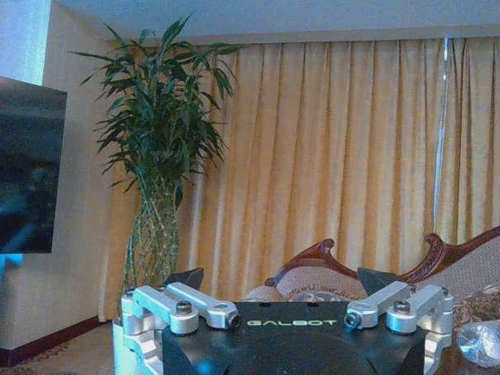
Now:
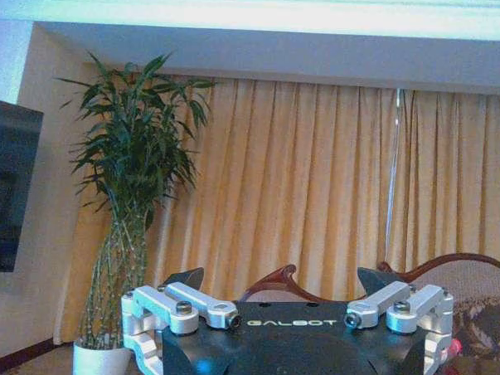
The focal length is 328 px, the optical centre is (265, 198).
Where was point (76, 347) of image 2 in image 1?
[115, 326]
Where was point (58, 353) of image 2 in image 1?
[102, 331]
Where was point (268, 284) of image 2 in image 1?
[304, 261]
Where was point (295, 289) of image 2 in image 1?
[334, 265]
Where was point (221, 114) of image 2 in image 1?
[248, 84]
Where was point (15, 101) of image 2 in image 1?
[40, 82]
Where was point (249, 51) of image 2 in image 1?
[273, 8]
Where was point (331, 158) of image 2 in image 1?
[369, 122]
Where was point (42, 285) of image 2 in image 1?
[83, 266]
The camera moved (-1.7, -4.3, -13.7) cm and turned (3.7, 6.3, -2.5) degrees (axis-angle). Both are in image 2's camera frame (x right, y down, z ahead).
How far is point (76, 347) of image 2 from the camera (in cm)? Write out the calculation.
Same point in image 1: (115, 326)
Lens distortion: small
Corrected for the turn = (115, 326) rotated by (-3.7, -6.3, 2.5) degrees = (57, 352)
Disparity in x = 57 − 76 = -19 px
Pixels from centre = 57 − 265 = -208 px
Depth = (focal length × move right − pixels from centre × move ahead) / disparity = (328 × (-1.7) − (-208) × (-13.7)) / (-19) = (-557.6 − 2849.6) / (-19) = -3407.2 / (-19) = 179.3 cm
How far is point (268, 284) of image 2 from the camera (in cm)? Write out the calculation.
Same point in image 1: (304, 261)
Lens distortion: small
Corrected for the turn = (304, 261) rotated by (-3.7, -6.3, 2.5) degrees = (265, 284)
Disparity in x = 265 − 268 = -3 px, too small to triangulate
Estimated depth ≈ 199.1 cm
